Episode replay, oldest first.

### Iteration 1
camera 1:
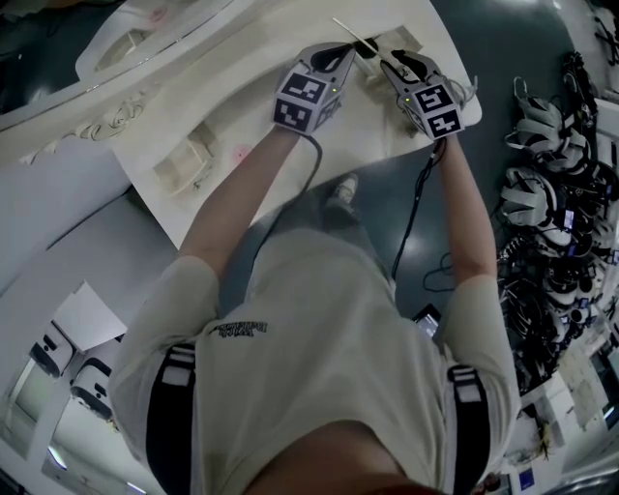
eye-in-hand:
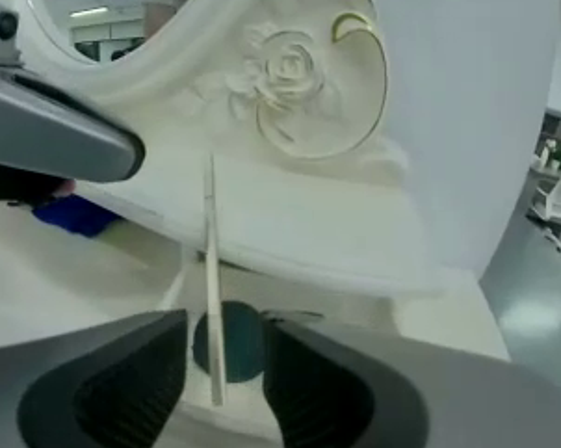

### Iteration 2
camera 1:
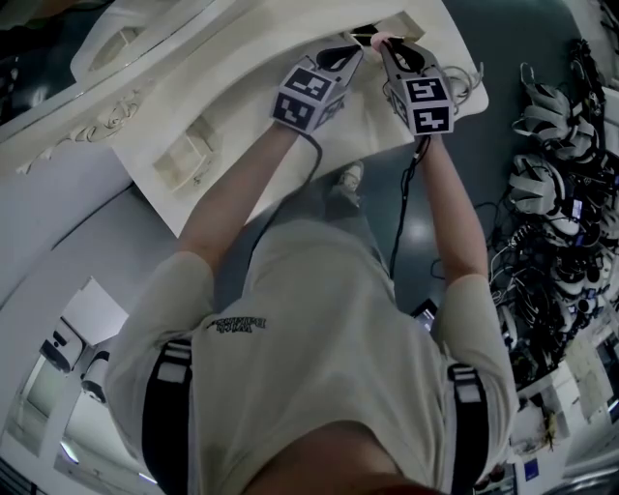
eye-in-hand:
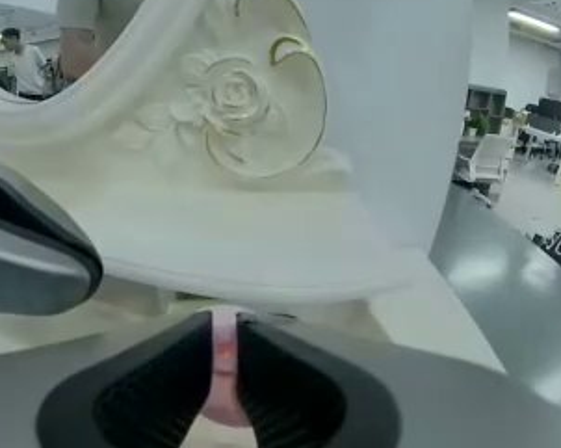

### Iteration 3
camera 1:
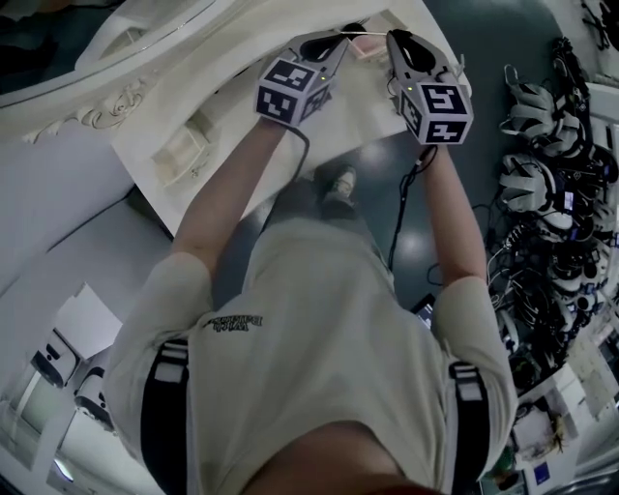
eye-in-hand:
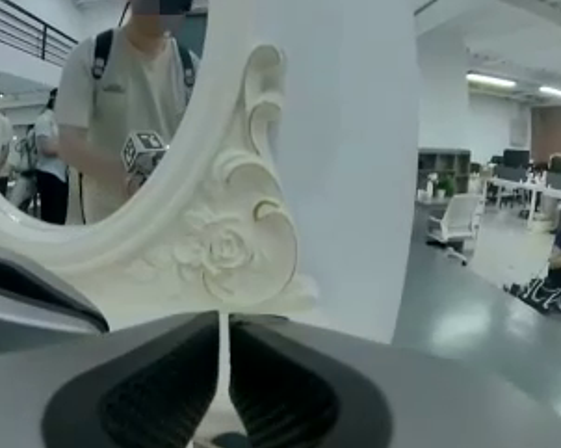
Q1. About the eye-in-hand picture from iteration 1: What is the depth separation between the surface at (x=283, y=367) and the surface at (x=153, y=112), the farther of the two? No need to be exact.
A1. 17 cm

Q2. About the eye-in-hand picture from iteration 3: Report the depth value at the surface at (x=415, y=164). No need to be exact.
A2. 40 cm

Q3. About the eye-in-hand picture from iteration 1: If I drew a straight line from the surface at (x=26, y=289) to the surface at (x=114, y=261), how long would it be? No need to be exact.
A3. 9 cm

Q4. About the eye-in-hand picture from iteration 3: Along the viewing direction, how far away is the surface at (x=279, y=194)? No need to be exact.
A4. 32 cm

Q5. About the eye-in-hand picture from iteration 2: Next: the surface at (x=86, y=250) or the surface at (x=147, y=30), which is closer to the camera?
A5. the surface at (x=86, y=250)

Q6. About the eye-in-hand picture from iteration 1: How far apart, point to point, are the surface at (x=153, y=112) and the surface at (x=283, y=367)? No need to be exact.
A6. 29 cm

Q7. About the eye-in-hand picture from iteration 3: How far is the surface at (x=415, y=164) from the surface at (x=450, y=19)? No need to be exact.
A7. 311 cm

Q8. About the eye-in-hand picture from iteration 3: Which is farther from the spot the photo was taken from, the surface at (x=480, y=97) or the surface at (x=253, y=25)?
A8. the surface at (x=480, y=97)

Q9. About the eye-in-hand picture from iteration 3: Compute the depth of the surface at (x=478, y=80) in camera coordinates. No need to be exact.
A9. 365 cm

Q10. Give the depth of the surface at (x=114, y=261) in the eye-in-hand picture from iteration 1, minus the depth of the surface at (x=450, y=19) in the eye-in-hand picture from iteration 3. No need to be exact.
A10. -201 cm

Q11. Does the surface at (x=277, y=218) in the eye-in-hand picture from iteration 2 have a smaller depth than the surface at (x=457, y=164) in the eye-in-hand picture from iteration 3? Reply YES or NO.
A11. YES

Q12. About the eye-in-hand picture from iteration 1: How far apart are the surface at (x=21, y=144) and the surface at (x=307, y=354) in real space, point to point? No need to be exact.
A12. 14 cm

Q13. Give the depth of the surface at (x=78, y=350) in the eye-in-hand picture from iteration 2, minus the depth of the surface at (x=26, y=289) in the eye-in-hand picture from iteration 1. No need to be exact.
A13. -13 cm

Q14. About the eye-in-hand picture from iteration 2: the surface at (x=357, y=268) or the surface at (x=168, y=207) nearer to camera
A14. the surface at (x=357, y=268)

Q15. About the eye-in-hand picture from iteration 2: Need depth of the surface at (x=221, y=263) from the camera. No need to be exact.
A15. 19 cm

